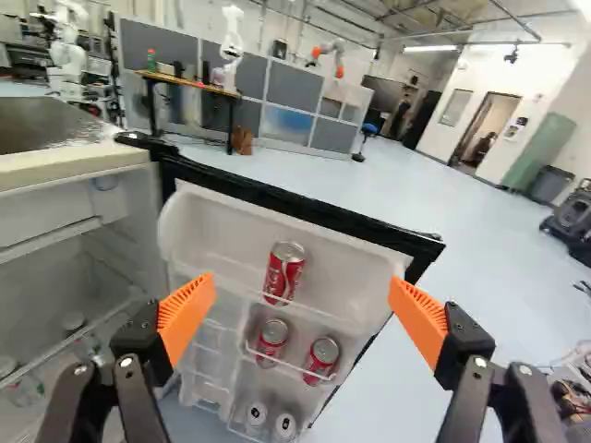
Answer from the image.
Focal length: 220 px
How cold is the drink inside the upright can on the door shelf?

A photo can't show temperature, so I can't tell how cold it is.

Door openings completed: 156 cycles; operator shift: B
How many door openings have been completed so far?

156 cycles

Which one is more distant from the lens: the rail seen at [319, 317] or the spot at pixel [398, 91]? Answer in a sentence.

Of the rail seen at [319, 317] and the spot at pixel [398, 91], the more remote from the camera is the spot at pixel [398, 91].

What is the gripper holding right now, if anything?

Nothing, it's empty.

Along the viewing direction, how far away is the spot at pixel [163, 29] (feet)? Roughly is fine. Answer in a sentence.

Judging by eye, the spot at pixel [163, 29] is 8ft from the camera.

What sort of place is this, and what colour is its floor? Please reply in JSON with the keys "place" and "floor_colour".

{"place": "workshop or robotics lab", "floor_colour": "light grey"}

